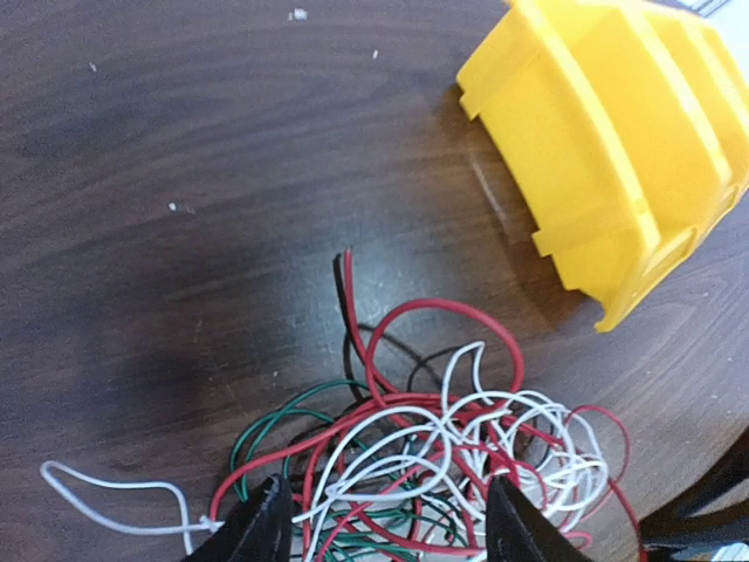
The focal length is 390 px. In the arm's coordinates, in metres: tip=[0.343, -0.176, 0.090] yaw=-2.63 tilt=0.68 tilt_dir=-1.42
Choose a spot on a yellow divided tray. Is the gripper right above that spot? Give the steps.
Yellow divided tray: pixel (612, 104)
Where the gripper would land: (342, 448)
Error right in the image ≈ 0.173 m
Error up in the image ≈ 0.207 m
Image right, in the arm's axes = (cos(yaw), sin(yaw)) = (cos(-2.63), sin(-2.63)) = (-0.872, -0.490)
Image up, in the arm's axes = (-sin(yaw), cos(yaw)) = (0.490, -0.872)
Move = error right × image right + error up × image up = 0.173 × (-0.872, -0.490) + 0.207 × (0.490, -0.872) = (-0.049, -0.265) m
Target = tip + move = (0.343, -0.176) + (-0.049, -0.265) = (0.294, -0.441) m
Distance to move = √((-0.049)² + (-0.265)²) = 0.269 m
Lined up (within 0.02 m)? 0.269 ≥ 0.02, so no
